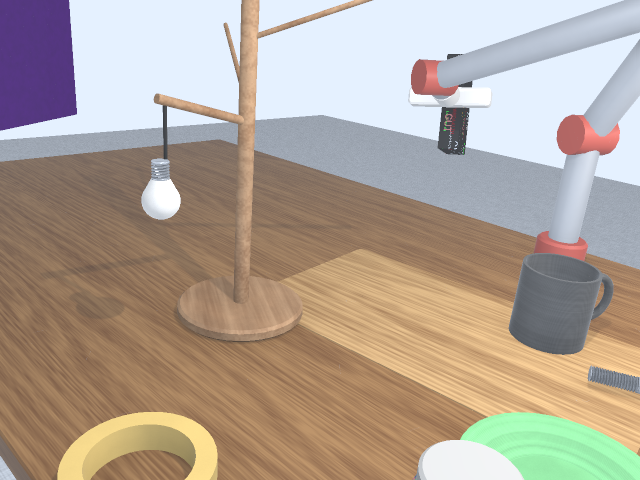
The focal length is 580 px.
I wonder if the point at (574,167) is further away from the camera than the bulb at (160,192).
yes
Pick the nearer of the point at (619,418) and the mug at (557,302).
the point at (619,418)
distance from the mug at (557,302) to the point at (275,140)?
4683 mm
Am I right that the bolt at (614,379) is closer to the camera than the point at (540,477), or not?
no
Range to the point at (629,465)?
448 mm
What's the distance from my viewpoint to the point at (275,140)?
5150 mm
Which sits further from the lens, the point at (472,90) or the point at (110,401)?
the point at (472,90)
